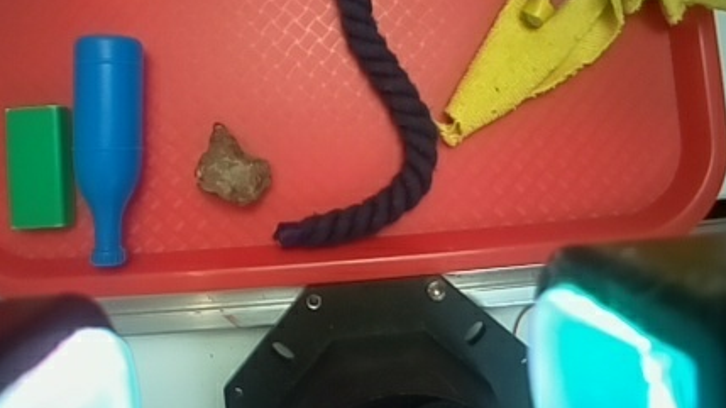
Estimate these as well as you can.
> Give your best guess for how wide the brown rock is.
about 3.4 centimetres
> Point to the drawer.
I don't see any drawer in this image.
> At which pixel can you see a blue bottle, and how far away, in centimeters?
(105, 143), 25.5 centimetres
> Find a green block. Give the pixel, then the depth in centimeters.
(38, 165), 26.9 centimetres
